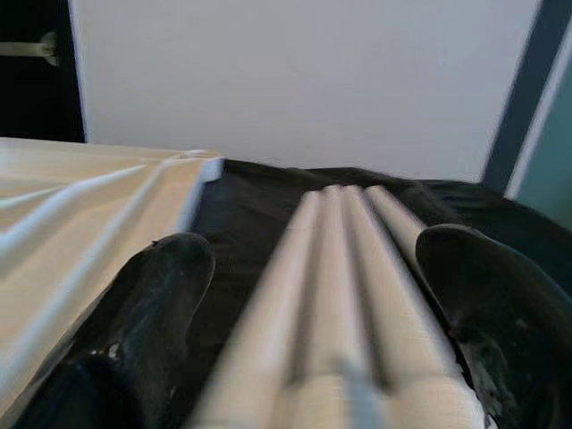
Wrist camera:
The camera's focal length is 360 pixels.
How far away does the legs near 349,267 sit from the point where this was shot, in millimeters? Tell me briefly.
244 mm.

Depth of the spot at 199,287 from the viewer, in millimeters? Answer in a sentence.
It's roughly 89 mm from the lens.

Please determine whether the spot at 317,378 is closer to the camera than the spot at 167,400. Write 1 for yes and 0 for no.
0

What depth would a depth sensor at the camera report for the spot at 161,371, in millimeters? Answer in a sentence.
I'd say 66 mm.

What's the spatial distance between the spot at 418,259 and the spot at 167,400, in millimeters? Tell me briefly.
About 72 mm.

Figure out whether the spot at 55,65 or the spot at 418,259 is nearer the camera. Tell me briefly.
The spot at 418,259.

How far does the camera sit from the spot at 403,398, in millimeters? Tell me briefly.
Around 134 mm.

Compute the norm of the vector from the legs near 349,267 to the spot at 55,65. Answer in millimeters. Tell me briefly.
Around 773 mm.

